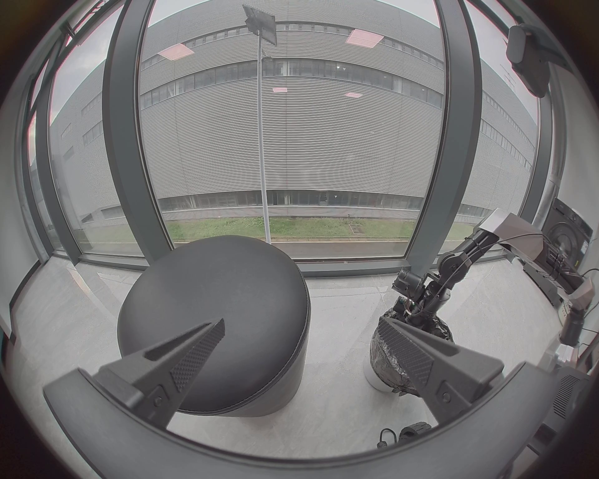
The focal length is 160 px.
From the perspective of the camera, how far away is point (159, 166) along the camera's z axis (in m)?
0.54

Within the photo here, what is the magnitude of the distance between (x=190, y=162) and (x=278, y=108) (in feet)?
1.35

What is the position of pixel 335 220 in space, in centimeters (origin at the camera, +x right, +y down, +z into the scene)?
(16.5, -9.3, 74.8)

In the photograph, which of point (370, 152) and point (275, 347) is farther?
point (370, 152)

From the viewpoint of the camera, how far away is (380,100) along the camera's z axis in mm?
457

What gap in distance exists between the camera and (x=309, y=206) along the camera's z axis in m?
0.70

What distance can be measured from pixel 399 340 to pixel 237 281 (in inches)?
8.08

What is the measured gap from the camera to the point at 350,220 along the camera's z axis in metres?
0.75

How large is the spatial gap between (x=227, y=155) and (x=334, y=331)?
0.81 metres

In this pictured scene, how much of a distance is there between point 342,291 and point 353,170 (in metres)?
0.55

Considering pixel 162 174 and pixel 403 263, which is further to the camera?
pixel 403 263

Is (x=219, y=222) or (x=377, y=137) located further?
(x=219, y=222)

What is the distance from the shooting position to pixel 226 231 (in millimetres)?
746

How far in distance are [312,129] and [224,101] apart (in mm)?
348

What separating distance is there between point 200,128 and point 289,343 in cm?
73.9

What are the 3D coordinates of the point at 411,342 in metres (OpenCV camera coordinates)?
(0.054, 0.050, 0.061)

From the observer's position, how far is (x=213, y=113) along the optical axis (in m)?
0.46

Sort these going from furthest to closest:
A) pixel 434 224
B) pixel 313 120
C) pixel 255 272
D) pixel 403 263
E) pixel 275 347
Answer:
pixel 403 263, pixel 434 224, pixel 313 120, pixel 255 272, pixel 275 347

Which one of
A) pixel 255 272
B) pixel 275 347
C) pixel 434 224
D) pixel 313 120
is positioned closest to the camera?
pixel 275 347

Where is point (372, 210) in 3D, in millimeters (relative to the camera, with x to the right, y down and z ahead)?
(344, -142, 726)

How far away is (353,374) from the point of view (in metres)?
0.43

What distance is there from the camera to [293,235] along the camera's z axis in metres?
0.78

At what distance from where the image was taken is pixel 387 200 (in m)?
0.70
